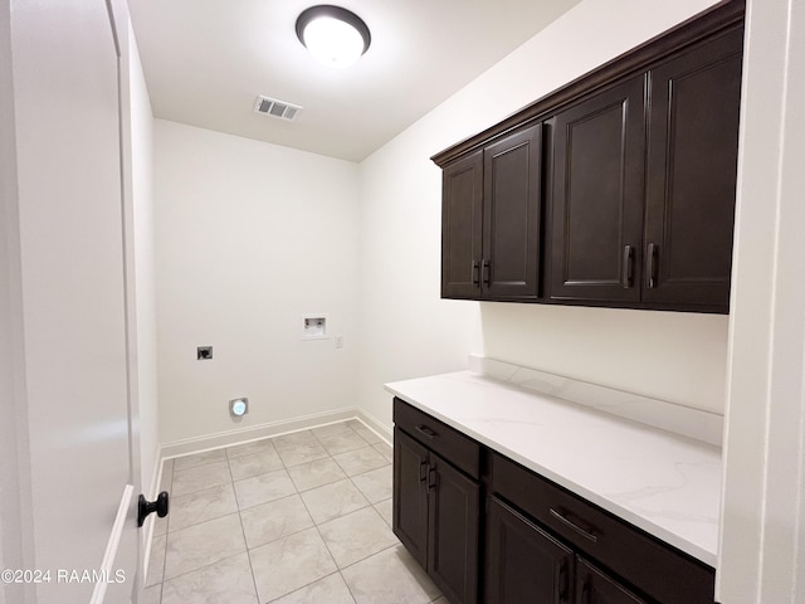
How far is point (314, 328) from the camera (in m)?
3.542
